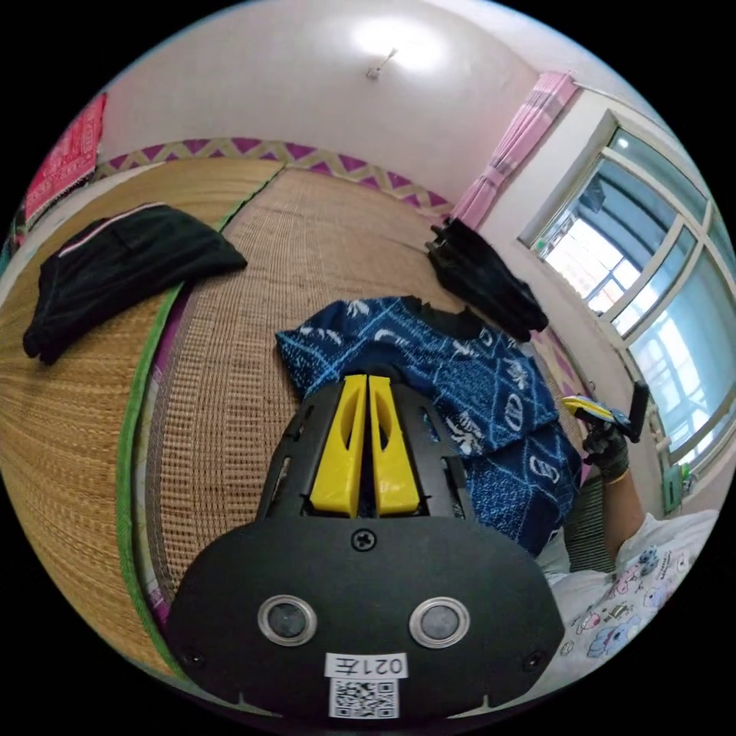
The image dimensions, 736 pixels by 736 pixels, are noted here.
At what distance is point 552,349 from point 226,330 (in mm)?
1410

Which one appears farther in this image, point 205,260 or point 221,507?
point 205,260

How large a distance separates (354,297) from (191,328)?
30.6 cm

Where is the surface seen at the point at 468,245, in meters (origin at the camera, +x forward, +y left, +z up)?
(0.573, -0.314, 0.415)

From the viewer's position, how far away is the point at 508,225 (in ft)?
4.756

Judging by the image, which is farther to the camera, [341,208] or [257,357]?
[341,208]

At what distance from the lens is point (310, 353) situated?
27.6 cm

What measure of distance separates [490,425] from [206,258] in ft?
1.905

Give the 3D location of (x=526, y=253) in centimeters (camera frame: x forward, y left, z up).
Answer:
(135.4, -130.9, 102.9)

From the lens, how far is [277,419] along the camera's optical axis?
23.8cm

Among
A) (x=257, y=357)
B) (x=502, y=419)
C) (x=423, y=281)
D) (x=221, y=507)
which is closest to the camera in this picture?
(x=221, y=507)

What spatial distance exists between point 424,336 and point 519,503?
36.5 cm

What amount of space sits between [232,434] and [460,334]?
50.4 centimetres

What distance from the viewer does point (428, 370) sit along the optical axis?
36.9 cm

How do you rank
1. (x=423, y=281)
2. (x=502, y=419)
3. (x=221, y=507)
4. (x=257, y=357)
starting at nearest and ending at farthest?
(x=221, y=507) → (x=257, y=357) → (x=502, y=419) → (x=423, y=281)

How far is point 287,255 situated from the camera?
41.9 cm

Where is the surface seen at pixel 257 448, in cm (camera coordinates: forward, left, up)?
(20.9, 12.3, -8.0)

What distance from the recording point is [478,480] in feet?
0.947

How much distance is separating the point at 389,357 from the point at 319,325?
0.122m

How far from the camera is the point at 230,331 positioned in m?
0.268

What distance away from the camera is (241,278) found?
32.7 cm

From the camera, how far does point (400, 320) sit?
16.97 inches

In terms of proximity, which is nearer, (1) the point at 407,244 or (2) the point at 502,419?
(2) the point at 502,419
